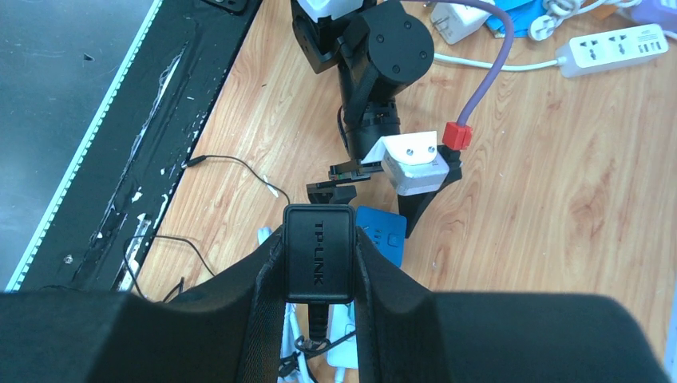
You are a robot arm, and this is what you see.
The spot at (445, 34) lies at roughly 506 mm from the camera.
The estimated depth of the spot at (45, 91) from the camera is 438 mm.
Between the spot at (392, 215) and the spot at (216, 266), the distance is 229 mm.
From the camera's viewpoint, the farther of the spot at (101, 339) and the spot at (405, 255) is the spot at (405, 255).
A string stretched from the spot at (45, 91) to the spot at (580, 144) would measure 750 mm.
